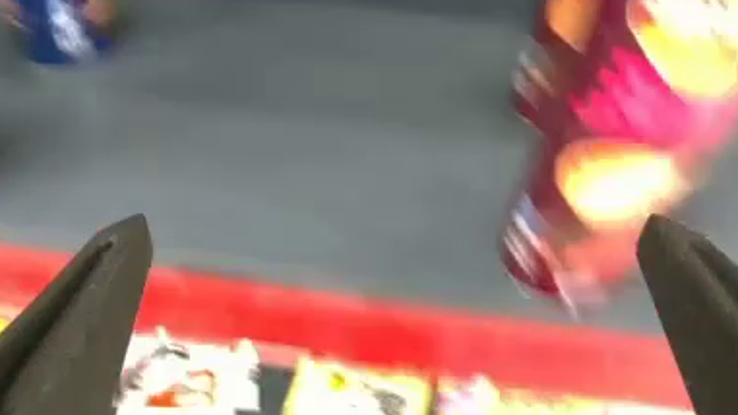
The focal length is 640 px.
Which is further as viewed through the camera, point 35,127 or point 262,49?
point 262,49

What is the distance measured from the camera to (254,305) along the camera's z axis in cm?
31.8

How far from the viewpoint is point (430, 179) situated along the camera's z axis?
38.6 centimetres

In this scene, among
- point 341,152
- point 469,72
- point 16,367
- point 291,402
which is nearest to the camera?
point 16,367

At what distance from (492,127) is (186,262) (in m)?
0.218

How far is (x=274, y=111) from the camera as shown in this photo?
426 millimetres

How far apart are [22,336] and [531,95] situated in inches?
14.65

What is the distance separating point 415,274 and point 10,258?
0.687 feet

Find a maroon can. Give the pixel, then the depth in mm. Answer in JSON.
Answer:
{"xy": [636, 105], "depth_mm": 241}

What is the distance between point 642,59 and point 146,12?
403 mm

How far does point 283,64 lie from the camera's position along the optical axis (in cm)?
46.8

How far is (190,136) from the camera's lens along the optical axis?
0.402 meters

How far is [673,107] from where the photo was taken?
0.785ft

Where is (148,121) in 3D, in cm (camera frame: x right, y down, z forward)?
(-14.1, -5.4, 41.1)

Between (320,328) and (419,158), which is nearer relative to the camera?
(320,328)

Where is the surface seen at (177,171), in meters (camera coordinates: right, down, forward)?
(-0.113, -0.020, 0.377)

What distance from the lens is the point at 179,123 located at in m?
0.411

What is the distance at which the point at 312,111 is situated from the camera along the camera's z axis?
1.406ft
